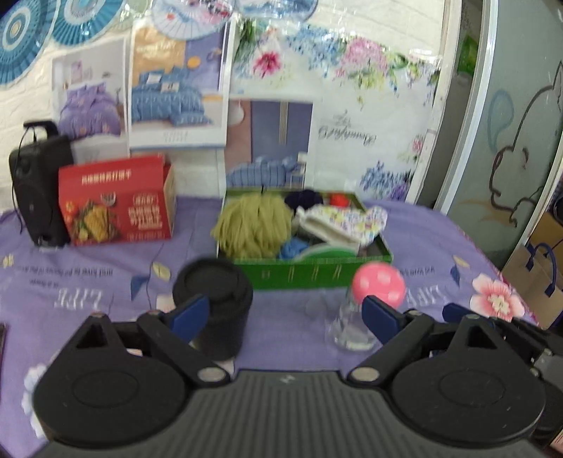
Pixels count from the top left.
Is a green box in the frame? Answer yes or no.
yes
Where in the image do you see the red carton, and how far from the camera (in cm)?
<118, 200>, 40 cm
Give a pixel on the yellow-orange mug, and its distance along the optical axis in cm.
yellow-orange mug not visible
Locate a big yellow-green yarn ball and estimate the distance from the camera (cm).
<253, 225>, 37 cm
